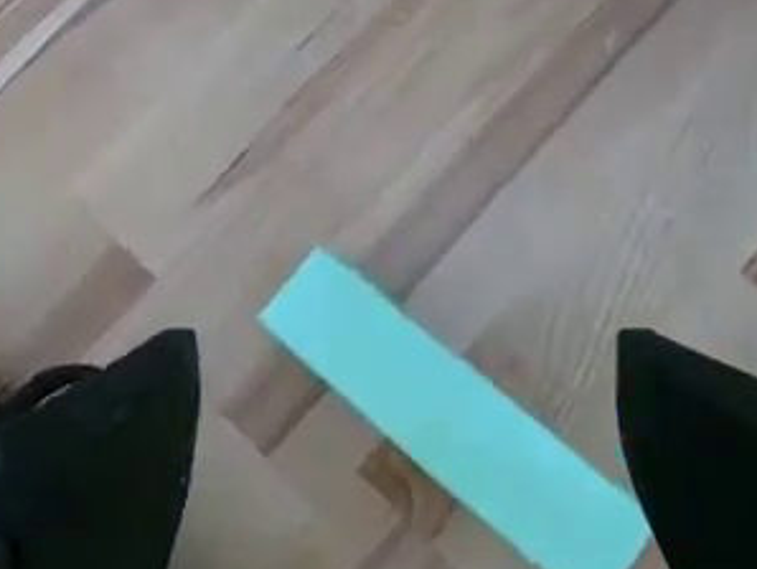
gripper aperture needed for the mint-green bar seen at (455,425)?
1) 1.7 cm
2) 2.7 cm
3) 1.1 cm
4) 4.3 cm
2
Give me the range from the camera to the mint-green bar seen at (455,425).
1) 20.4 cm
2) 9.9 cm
1
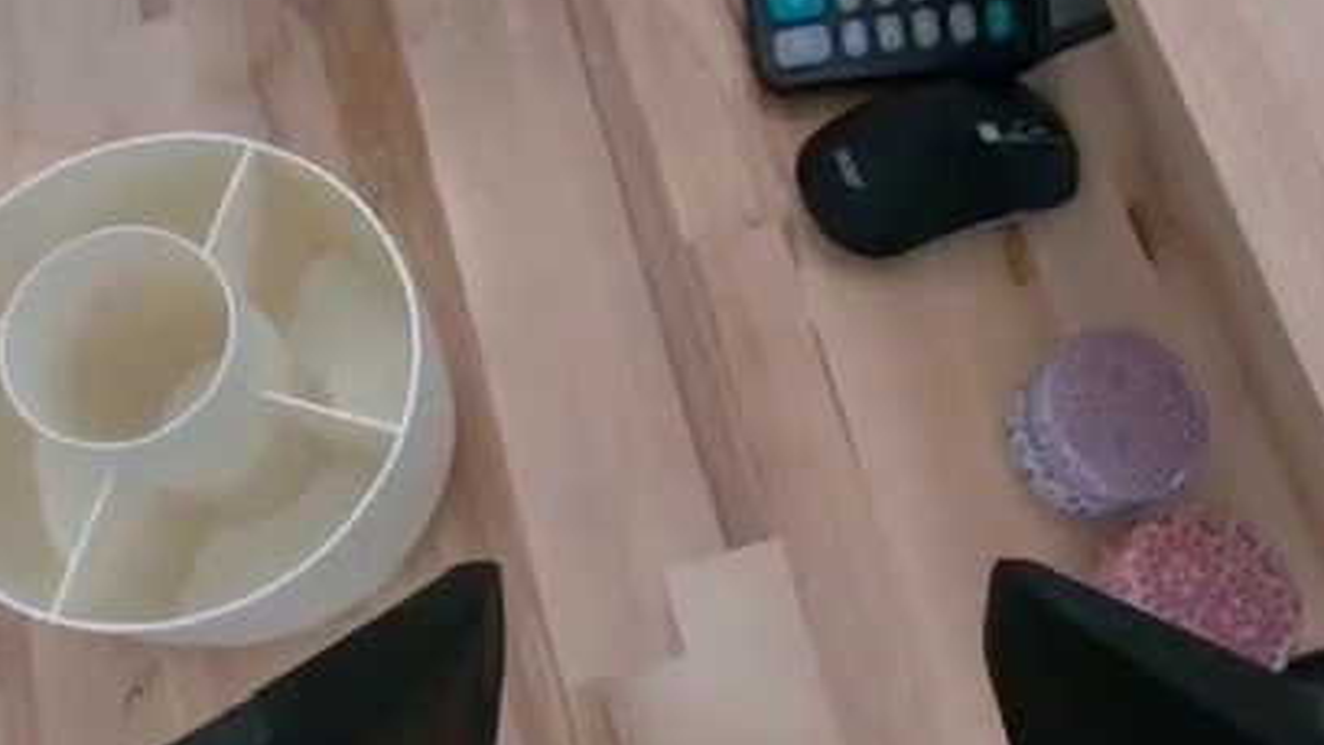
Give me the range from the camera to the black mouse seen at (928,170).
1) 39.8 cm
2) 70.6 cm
1
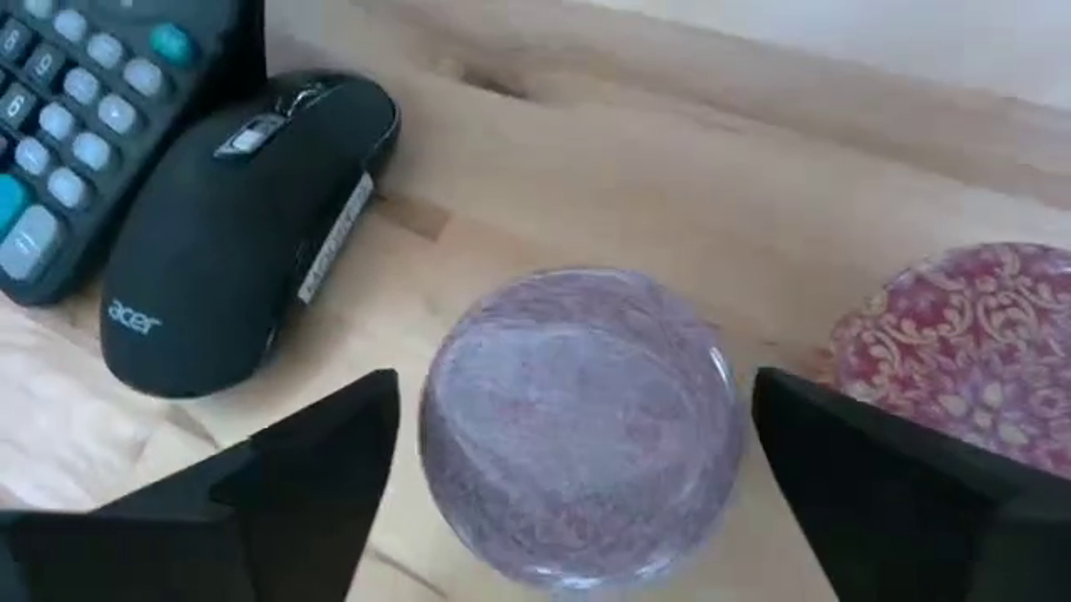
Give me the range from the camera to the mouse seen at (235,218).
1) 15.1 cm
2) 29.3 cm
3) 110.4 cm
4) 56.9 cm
1
